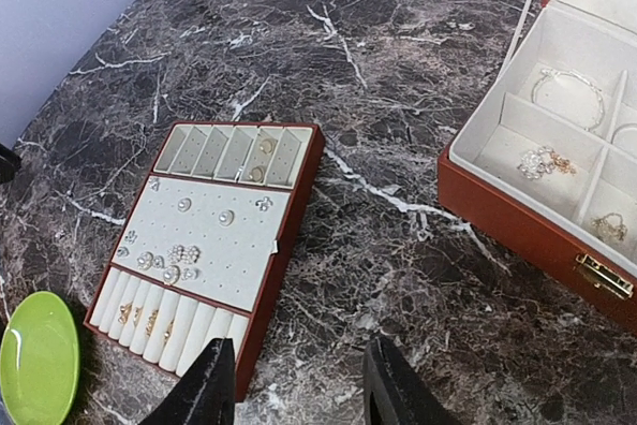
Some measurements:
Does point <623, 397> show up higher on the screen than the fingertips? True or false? False.
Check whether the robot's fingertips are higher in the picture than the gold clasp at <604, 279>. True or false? False.
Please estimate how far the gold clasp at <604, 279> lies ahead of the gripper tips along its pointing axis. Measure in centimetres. 3.6
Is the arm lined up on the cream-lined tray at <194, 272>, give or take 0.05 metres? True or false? False.
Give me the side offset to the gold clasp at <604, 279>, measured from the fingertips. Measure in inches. 6.1 right
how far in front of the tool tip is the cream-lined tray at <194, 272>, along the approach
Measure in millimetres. 131
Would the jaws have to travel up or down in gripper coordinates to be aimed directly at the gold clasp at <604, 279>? down
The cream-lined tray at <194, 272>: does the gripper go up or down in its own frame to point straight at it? down
